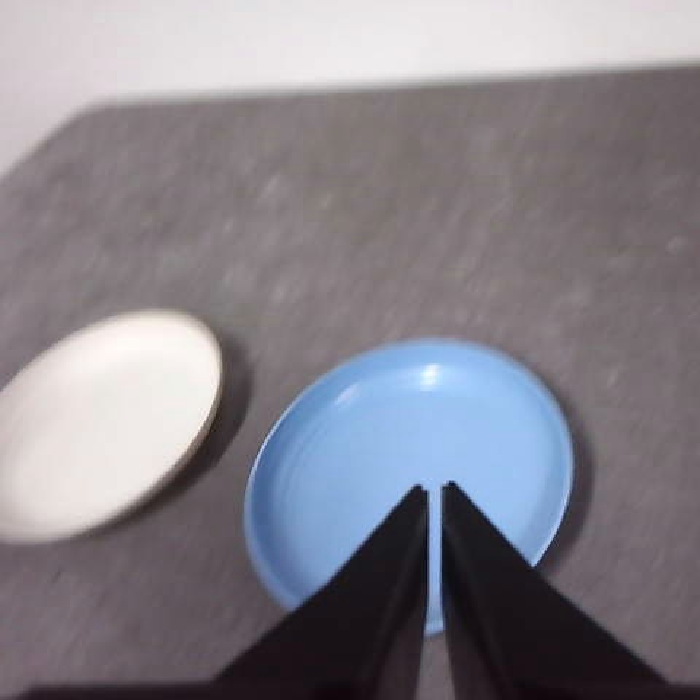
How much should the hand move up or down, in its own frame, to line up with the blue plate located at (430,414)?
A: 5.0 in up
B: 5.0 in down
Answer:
B
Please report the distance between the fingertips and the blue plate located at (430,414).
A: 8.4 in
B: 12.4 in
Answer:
B
